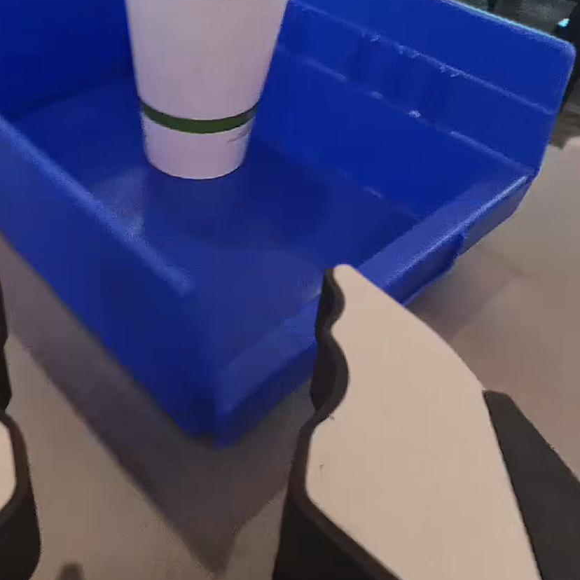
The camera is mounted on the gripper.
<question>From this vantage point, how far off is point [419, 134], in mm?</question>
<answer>310 mm</answer>
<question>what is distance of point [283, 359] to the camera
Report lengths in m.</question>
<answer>0.192 m</answer>
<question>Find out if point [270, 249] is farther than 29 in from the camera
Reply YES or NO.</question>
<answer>NO</answer>
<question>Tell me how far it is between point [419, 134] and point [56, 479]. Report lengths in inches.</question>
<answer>9.4 in</answer>
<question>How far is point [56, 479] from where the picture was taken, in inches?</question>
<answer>7.7 in</answer>
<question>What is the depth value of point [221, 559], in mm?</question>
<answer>192 mm</answer>
